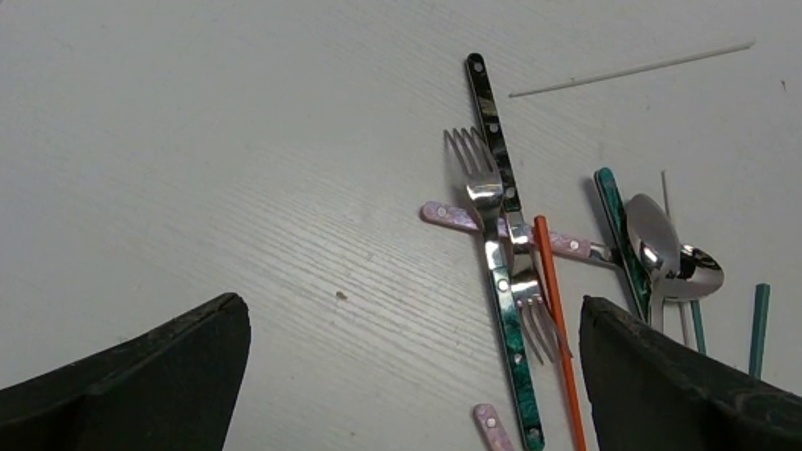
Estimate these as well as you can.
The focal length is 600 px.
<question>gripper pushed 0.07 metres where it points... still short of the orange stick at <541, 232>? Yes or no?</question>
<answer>yes</answer>
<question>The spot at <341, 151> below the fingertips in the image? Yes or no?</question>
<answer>no</answer>
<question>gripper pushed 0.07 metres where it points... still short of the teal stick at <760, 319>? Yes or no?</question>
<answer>yes</answer>
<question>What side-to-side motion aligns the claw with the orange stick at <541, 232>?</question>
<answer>right: 2.9 inches</answer>
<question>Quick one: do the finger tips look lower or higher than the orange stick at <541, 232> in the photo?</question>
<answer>lower</answer>
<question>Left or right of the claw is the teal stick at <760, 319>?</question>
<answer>right</answer>
